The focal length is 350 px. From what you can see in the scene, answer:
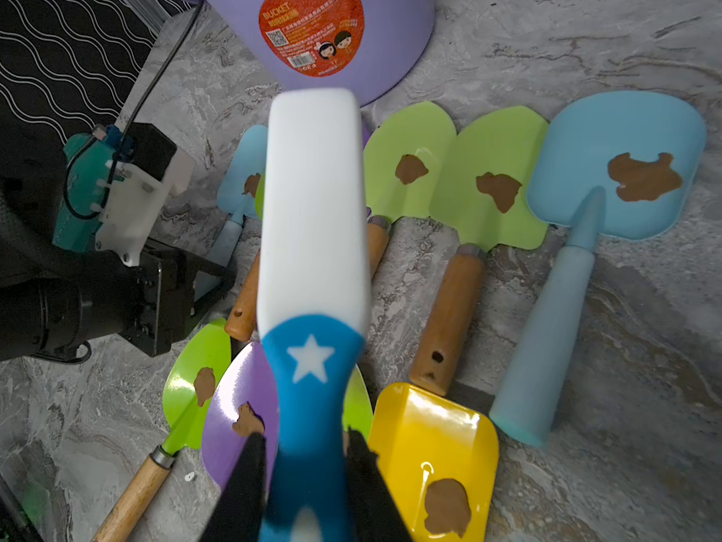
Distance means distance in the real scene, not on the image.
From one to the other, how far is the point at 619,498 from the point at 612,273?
10.5 centimetres

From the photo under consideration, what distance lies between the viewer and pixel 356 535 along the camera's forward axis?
0.216 feet

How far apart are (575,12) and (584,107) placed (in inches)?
3.90

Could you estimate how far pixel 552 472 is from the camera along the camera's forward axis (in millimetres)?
202

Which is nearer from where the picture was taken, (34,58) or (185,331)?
(185,331)

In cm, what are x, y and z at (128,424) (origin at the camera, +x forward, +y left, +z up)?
(31.4, 22.7, -13.9)

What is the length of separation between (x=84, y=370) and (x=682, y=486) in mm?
491

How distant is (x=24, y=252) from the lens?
142mm

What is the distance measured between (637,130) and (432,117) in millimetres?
125

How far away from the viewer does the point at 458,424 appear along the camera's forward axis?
0.678 ft

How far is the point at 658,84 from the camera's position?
0.247m

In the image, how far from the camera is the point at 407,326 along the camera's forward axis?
0.825 ft

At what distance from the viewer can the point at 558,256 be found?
22.2 centimetres

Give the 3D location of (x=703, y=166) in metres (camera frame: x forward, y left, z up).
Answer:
(0.224, -0.185, 0.054)

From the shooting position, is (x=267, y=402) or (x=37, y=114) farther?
(x=37, y=114)

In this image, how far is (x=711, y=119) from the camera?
0.231 meters

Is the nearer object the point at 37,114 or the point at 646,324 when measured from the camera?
the point at 646,324

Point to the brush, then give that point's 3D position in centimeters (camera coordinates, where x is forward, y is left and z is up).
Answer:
(312, 203), at (9.5, 1.4, 1.8)
